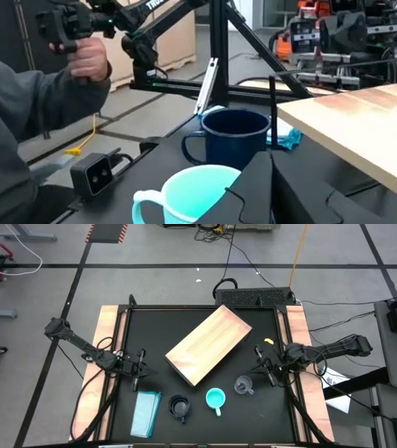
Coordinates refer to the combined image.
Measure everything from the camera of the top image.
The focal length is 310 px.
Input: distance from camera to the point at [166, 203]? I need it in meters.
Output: 0.27 m
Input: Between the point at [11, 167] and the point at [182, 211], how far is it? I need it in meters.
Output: 0.57 m
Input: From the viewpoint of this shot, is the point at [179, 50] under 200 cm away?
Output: no
